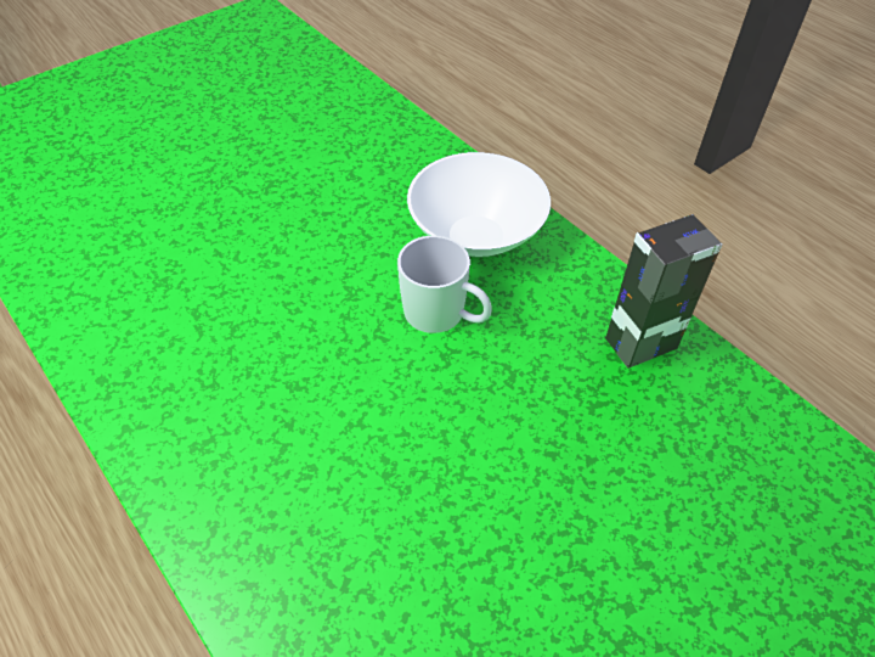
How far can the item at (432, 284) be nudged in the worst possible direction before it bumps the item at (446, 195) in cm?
0.9

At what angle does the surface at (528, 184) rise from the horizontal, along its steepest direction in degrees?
60

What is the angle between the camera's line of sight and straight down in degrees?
39

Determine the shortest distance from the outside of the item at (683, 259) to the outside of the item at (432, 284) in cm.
15.4

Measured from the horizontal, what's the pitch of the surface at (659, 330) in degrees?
90

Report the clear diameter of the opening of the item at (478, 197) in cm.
19.2

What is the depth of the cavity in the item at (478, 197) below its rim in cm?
7.1

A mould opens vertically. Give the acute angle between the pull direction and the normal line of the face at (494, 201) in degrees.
45

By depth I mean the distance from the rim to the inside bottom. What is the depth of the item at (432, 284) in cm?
9.4

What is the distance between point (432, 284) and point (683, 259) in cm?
35.2

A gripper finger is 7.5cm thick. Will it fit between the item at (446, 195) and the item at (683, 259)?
Yes.

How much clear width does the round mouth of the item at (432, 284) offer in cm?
8.5

